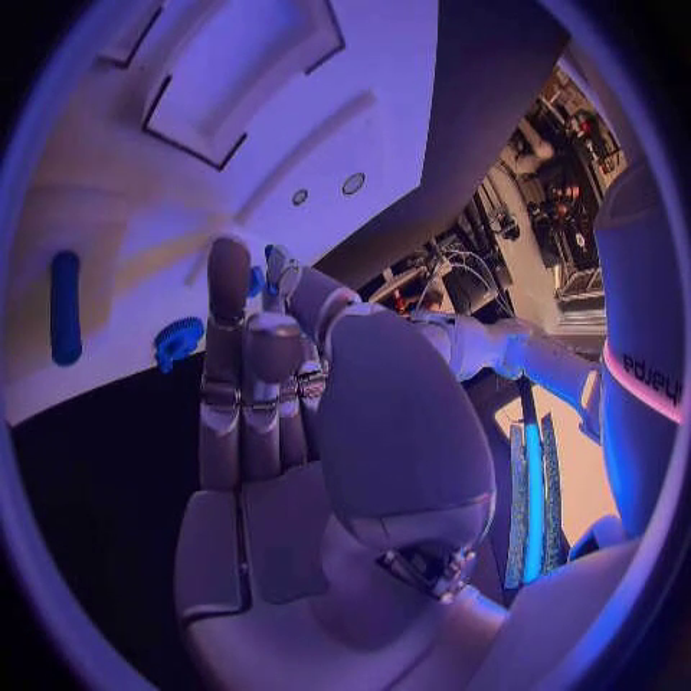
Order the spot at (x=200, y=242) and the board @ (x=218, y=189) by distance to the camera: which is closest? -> The board @ (x=218, y=189) is the nearer one.
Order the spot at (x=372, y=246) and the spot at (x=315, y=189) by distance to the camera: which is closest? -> The spot at (x=315, y=189) is the nearer one.
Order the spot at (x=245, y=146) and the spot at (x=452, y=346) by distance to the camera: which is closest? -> The spot at (x=245, y=146) is the nearer one.
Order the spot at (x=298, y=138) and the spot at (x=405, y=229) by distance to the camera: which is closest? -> The spot at (x=298, y=138) is the nearer one.
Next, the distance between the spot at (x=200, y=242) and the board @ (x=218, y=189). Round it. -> Just about 4 cm.
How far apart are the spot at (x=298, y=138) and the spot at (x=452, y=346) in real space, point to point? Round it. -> Roughly 33 cm in a straight line.
